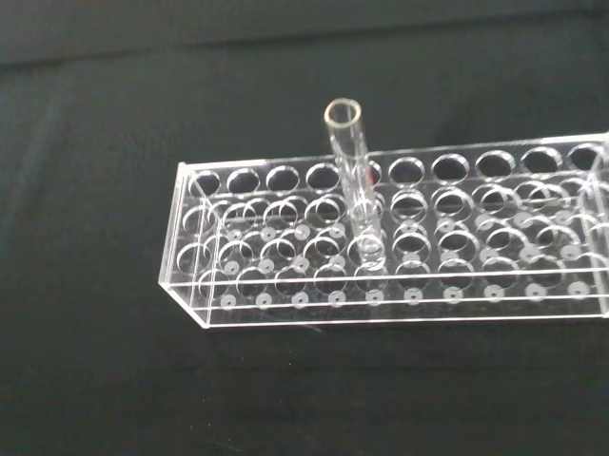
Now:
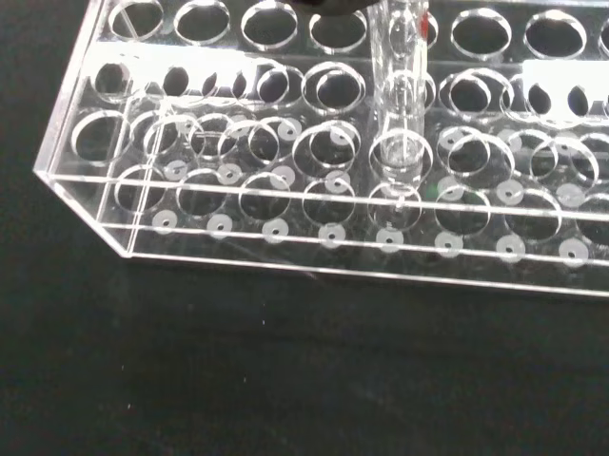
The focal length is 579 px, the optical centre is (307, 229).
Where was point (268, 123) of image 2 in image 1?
[288, 235]
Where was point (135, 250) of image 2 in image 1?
[211, 323]
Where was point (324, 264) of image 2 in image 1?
[334, 318]
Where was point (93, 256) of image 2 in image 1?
[184, 330]
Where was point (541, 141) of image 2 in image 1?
[450, 231]
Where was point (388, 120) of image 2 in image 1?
[358, 228]
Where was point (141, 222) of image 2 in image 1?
[214, 305]
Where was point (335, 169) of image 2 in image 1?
[333, 258]
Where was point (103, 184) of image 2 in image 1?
[191, 286]
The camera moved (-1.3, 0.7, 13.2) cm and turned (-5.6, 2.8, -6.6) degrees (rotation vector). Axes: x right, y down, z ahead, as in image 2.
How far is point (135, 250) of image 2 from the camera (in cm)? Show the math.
Same point in image 1: (211, 323)
Lens distortion: small
Corrected for the turn = (211, 323) rotated by (5.6, -2.8, 6.6) degrees = (176, 253)
Shift in x = 176 − 135 = 41 px
Pixels from centre = 176 − 307 = -131 px
Depth = (focal length × move right − pixels from centre × move ahead) ÷ shift = (579 × (-1.3) − (-131) × 13.2) ÷ 41 = (-752.7 − (-1729.2)) ÷ 41 = 976.5 ÷ 41 = 23.8 cm
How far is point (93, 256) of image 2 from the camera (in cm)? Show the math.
Same point in image 1: (184, 330)
Lens distortion: small
Corrected for the turn = (184, 330) rotated by (5.6, -2.8, 6.6) degrees = (148, 257)
Shift in x = 148 − 93 = 55 px
Pixels from centre = 148 − 307 = -159 px
Depth = (focal length × move right − pixels from centre × move ahead) ÷ shift = (579 × (-1.3) − (-159) × 13.2) ÷ 55 = (-752.7 − (-2098.8)) ÷ 55 = 1346.1 ÷ 55 = 24.5 cm
